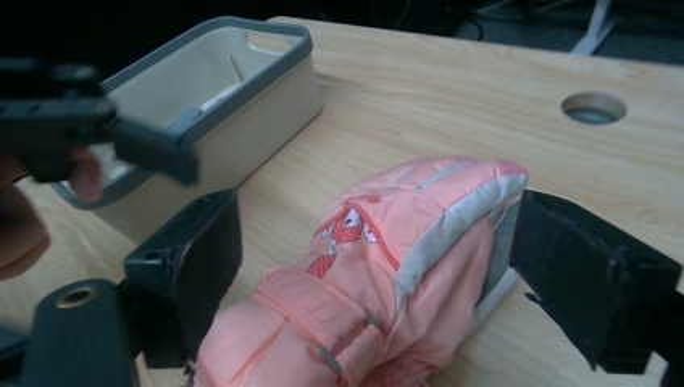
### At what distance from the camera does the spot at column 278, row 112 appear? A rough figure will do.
350 millimeters

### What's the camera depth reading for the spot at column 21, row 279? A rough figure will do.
330 millimeters

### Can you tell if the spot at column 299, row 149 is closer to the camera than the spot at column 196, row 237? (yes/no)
No

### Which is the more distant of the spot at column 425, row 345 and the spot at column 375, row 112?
The spot at column 375, row 112

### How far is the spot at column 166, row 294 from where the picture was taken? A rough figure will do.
63 millimeters

